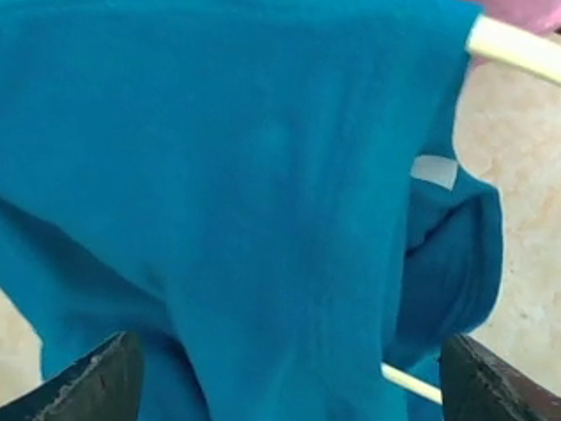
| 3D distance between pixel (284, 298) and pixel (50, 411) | 109mm |
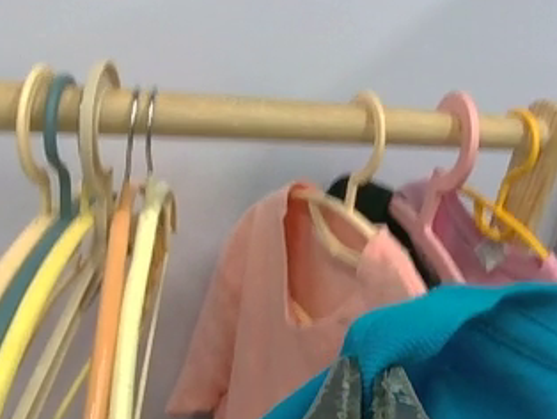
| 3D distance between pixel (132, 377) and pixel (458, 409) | 240mm |
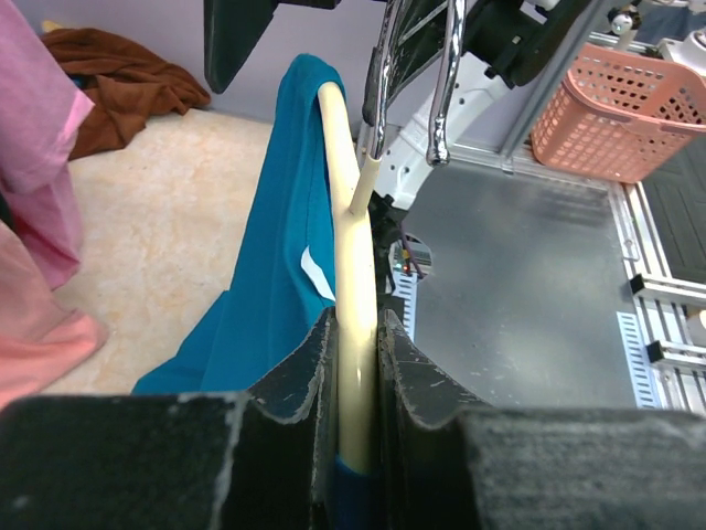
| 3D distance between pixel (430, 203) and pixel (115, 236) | 516mm |
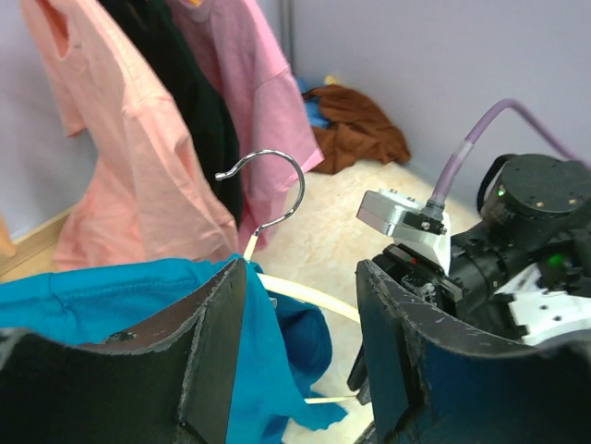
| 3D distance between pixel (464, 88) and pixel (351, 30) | 285mm |
